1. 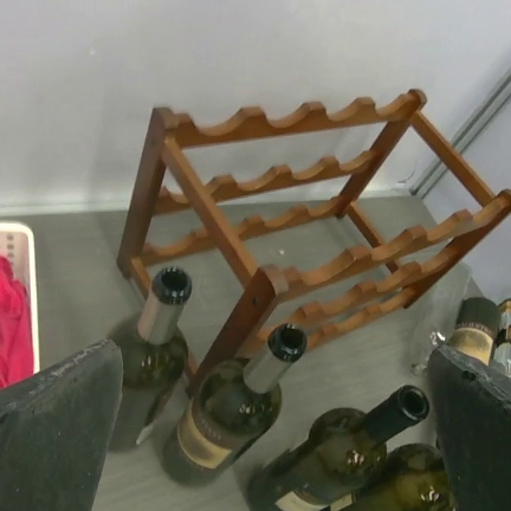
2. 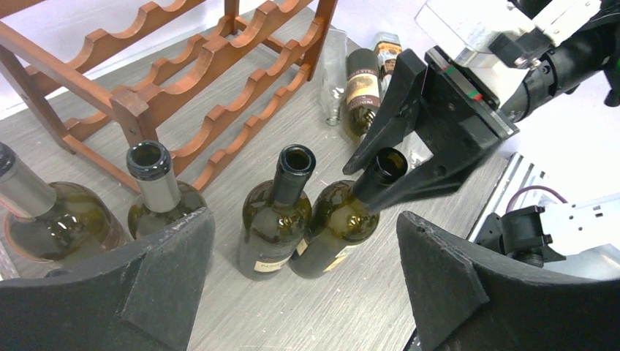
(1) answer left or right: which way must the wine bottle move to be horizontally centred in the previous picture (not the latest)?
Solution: Right
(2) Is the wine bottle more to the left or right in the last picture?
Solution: Left
